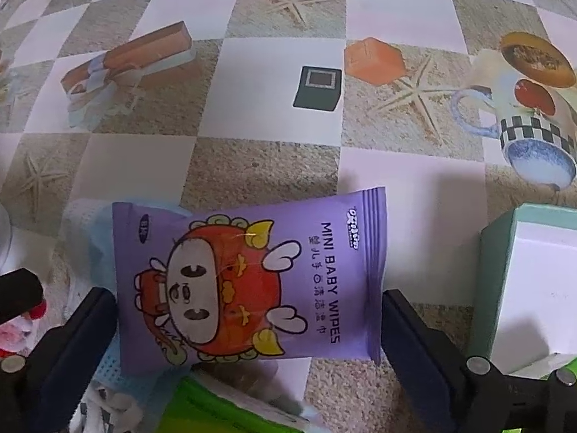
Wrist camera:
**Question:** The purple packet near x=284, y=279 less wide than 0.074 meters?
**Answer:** yes

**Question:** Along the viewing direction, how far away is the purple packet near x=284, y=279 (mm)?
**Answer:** 106

